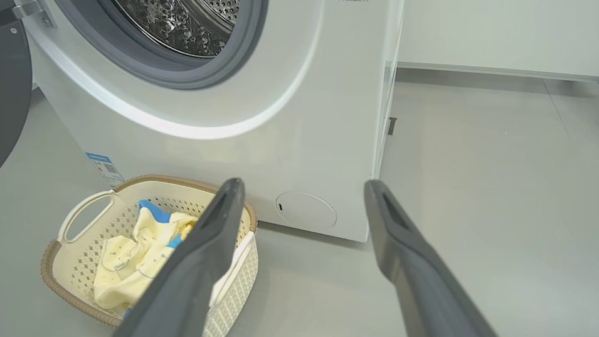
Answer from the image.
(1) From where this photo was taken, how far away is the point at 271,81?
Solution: 38.1 centimetres
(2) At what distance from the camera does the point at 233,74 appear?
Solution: 39.3 centimetres
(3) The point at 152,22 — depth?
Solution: 51.6 centimetres
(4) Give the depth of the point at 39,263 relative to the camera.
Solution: 57.3 centimetres
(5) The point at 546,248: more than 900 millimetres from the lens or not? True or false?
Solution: False
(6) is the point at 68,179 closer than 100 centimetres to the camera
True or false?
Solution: True
